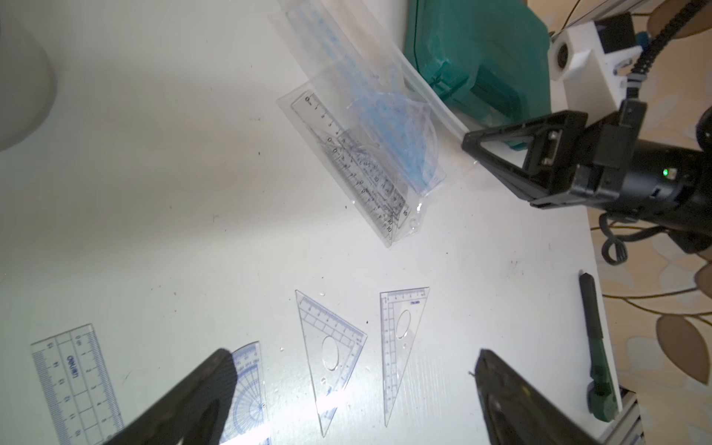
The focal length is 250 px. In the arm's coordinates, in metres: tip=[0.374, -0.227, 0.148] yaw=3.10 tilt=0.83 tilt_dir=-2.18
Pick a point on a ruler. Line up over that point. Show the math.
Ruler: at (68, 357)
Going straight down, the gripper lands at: (275, 317)
Gap right in the image ≈ -0.120 m
Gap up in the image ≈ -0.014 m
Image right, in the arm's axes = (cos(yaw), sin(yaw)) = (cos(3.10), sin(3.10)) = (-0.999, 0.042)
Image up, in the arm's axes = (-sin(yaw), cos(yaw)) = (-0.042, -0.999)
Move = gap right · image right + gap up · image up = -0.120 · (-0.999, 0.042) + (-0.014) · (-0.042, -0.999) = (0.120, 0.009) m
Target = tip + move = (0.374, -0.227) + (0.120, 0.009) = (0.494, -0.218) m
Distance to move = √(0.120² + 0.009²) = 0.120 m
Lined up already (within 0.02 m)? 0.120 ≥ 0.02, so no
